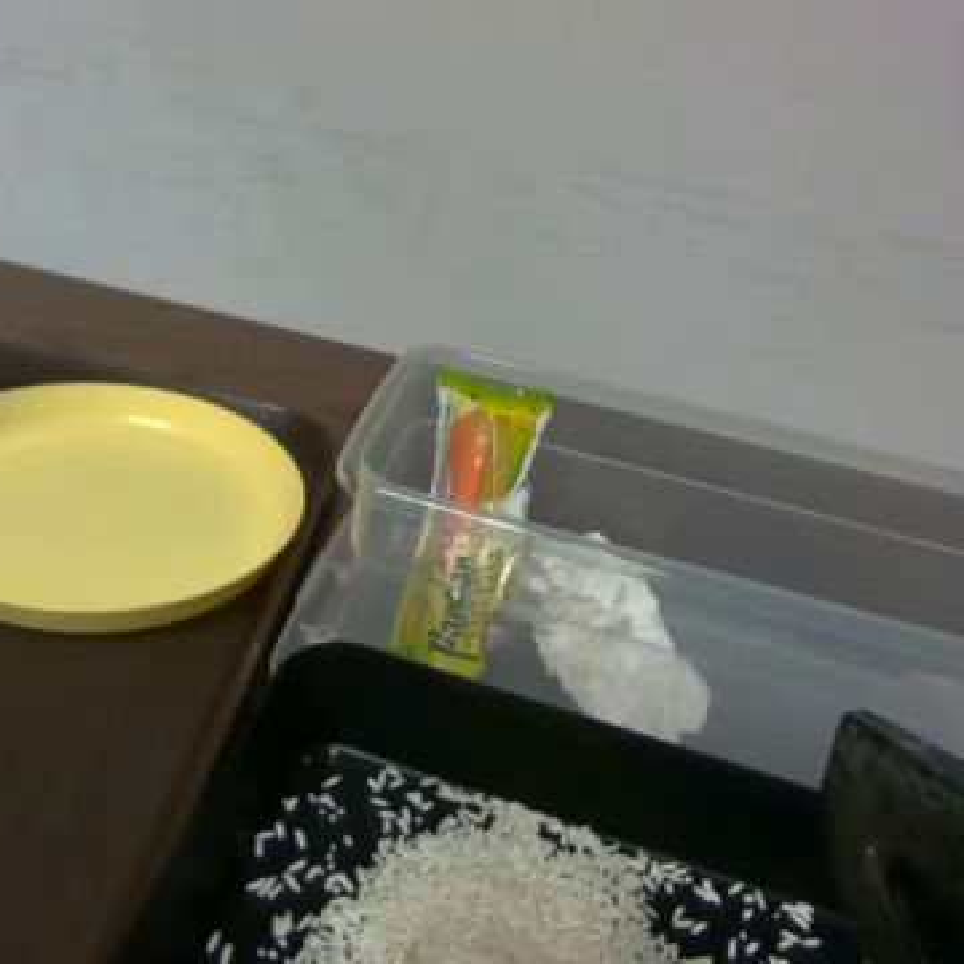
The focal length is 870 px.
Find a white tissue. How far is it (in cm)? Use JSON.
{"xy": [638, 686], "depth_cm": 32.7}
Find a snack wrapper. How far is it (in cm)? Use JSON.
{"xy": [496, 413], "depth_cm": 35.0}
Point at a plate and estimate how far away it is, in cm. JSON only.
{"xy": [84, 504], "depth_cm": 40.2}
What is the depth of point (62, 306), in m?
0.600
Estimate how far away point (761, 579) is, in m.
0.411
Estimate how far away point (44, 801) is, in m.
0.273
